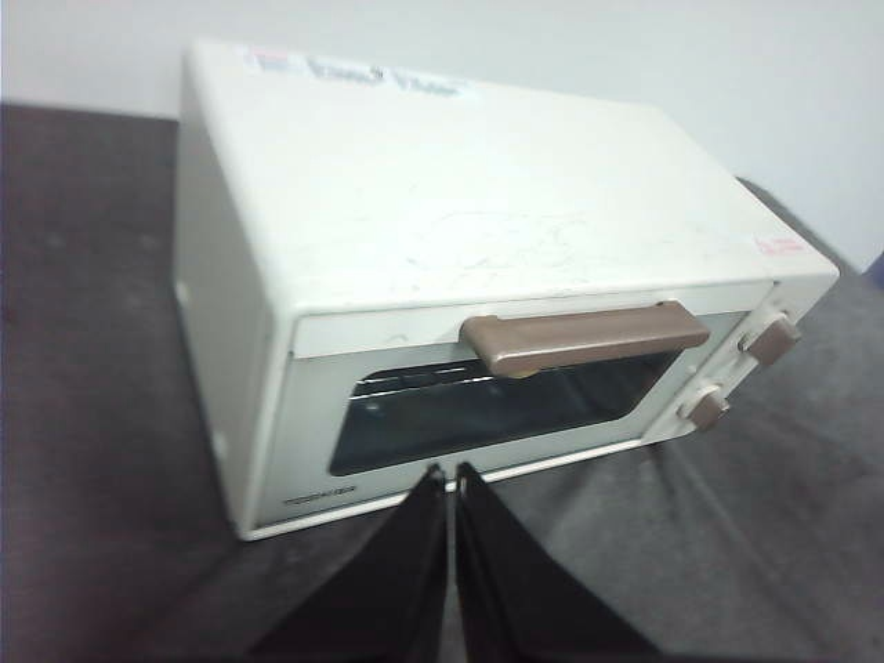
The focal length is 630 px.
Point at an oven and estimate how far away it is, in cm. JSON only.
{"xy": [470, 235], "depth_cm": 29.8}
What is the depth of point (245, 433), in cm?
29.2
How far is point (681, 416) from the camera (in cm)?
48.1
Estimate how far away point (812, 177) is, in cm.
114.8
